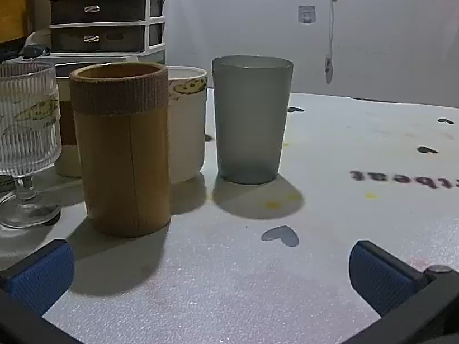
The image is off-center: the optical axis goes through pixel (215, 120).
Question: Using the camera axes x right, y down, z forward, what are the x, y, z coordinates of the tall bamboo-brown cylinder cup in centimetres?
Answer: -5.9, -2.8, 26.5

